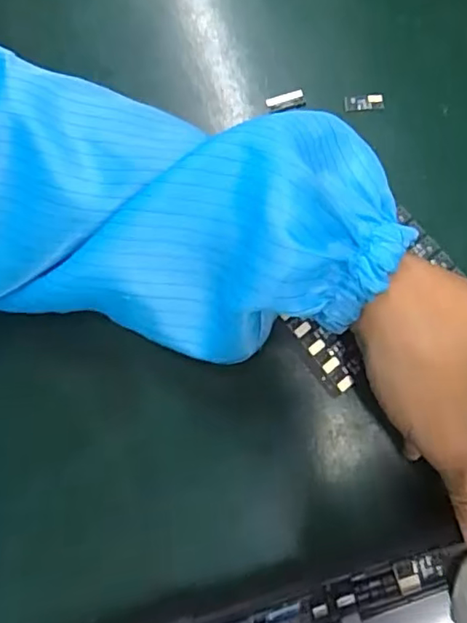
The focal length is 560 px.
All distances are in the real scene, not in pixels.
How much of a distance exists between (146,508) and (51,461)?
45 millimetres

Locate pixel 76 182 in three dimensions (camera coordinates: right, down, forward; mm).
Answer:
(-55, -47, 201)

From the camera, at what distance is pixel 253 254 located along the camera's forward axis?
0.181 metres

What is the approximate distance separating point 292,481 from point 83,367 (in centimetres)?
10.5

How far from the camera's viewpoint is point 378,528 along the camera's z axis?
247mm

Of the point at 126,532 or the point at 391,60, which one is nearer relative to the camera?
the point at 126,532

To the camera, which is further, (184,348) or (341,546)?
(341,546)

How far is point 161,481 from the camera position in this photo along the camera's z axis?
261 millimetres

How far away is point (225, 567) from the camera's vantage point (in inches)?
9.95

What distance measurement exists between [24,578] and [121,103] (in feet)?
0.629

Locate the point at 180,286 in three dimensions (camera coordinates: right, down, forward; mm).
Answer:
(-18, -10, 206)

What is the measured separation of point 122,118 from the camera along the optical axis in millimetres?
209

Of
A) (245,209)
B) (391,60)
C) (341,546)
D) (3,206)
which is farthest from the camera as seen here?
(391,60)

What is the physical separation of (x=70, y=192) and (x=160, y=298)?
0.048 m

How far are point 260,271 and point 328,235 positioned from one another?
26 millimetres

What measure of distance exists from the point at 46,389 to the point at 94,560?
72mm

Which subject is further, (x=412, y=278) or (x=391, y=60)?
(x=391, y=60)

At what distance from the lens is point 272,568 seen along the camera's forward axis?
0.821 feet

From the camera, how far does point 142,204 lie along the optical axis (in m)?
0.193

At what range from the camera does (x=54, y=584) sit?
0.260m

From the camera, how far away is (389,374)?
0.192 m

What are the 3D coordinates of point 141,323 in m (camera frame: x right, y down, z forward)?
(-0.033, 0.002, 0.218)

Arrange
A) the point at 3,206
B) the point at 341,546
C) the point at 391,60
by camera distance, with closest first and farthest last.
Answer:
1. the point at 3,206
2. the point at 341,546
3. the point at 391,60
